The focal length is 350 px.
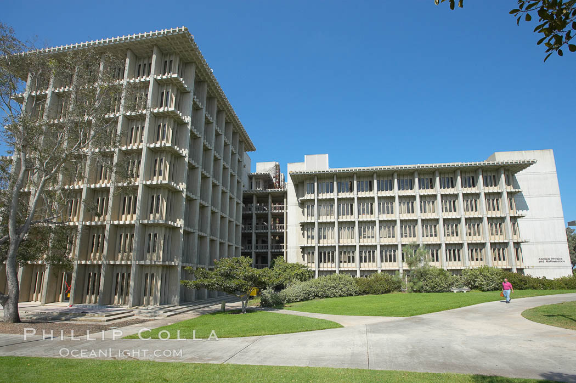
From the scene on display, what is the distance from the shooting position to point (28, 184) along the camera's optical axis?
28.0 metres

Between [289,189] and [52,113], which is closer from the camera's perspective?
[52,113]

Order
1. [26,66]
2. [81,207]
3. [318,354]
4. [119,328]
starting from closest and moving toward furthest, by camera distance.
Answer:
[318,354], [119,328], [26,66], [81,207]

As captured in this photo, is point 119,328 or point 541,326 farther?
point 119,328

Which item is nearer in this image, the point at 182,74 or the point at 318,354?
the point at 318,354

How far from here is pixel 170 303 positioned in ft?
88.4

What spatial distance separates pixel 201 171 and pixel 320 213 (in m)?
17.7

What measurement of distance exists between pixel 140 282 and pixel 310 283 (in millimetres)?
14304

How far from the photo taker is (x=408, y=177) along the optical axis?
43.6m

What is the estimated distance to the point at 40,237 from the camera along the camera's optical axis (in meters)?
24.4

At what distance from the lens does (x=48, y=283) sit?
89.9 feet

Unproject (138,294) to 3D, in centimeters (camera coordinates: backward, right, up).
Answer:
(-2609, -1126, -779)

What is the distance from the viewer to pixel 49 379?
7730 millimetres

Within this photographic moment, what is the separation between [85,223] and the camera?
27.7 meters

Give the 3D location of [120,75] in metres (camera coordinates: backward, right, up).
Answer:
(-30.53, -14.72, 10.18)

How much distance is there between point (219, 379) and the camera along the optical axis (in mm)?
7770

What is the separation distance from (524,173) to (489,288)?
1937cm

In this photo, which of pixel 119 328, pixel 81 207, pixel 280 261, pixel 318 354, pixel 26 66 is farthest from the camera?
pixel 280 261

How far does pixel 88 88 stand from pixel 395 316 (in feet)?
72.2

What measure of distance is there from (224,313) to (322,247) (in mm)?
23877

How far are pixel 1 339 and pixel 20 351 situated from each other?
319 cm

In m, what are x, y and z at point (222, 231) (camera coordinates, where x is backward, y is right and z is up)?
(-40.62, -7.69, -4.66)

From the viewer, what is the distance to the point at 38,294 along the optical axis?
96.2 feet
